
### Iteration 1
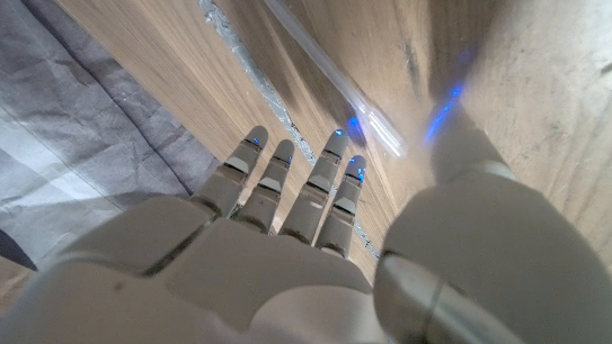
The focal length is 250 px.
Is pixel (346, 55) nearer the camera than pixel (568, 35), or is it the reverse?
Pixel (568, 35)
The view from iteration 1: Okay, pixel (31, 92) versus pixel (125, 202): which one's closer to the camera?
Pixel (31, 92)

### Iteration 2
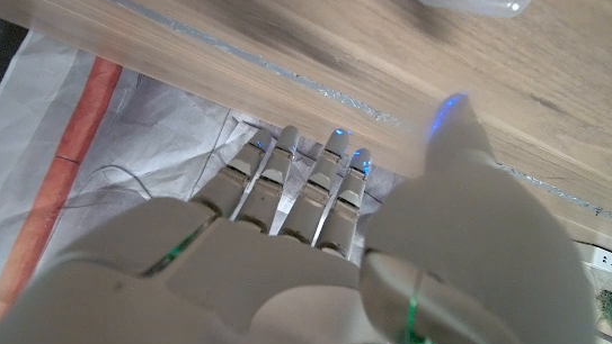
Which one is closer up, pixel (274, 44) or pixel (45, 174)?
Pixel (274, 44)
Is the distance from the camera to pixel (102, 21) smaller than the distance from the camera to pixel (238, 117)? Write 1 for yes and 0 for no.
1
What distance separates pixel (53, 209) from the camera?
Approx. 16.6 inches
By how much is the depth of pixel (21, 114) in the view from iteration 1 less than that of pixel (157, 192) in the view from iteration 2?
6.7 inches
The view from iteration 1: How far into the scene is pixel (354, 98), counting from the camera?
Approx. 6.4 inches
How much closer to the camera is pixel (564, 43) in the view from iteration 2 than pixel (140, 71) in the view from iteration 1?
8.3 inches
